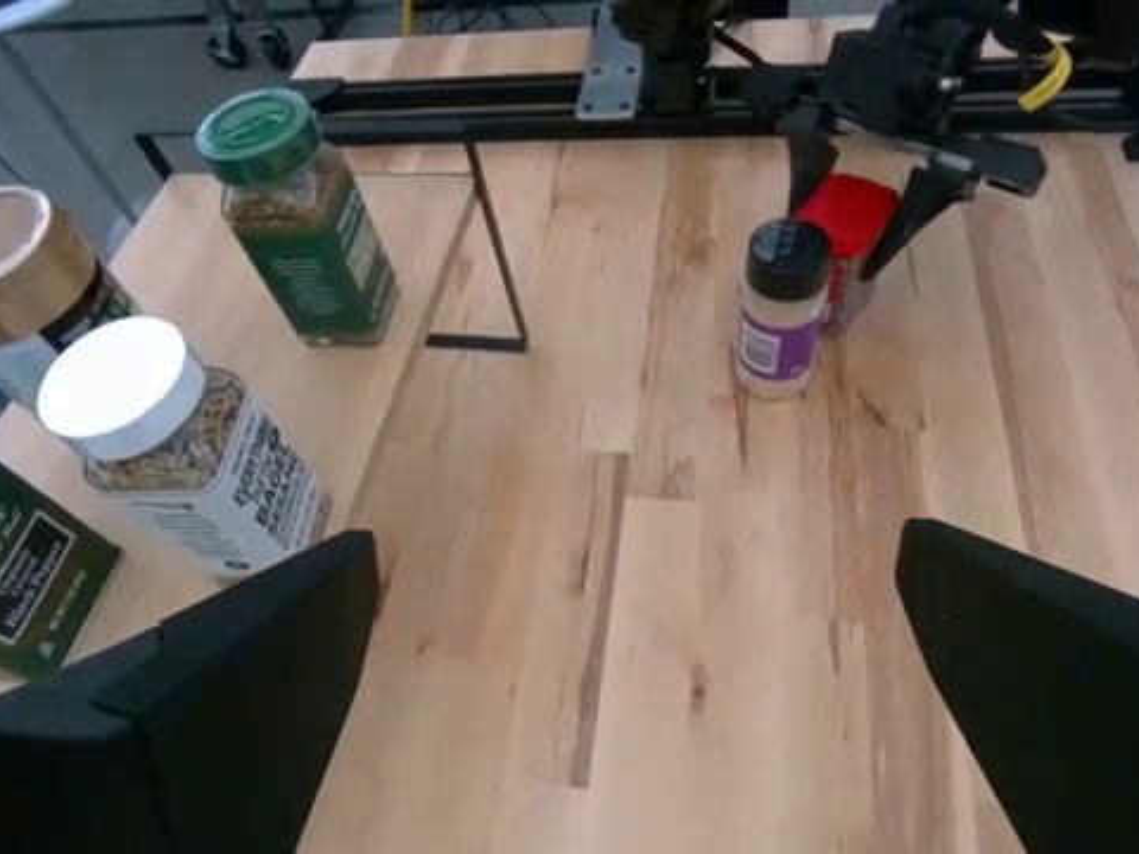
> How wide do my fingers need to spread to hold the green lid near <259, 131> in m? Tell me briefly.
Maybe 0.043 m.
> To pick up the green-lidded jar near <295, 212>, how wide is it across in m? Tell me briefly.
roughly 0.052 m
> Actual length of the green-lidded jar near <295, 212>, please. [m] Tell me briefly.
Around 0.110 m long.
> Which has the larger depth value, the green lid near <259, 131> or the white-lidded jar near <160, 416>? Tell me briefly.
My answer is the green lid.
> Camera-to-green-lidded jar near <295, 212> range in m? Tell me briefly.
0.296 m.
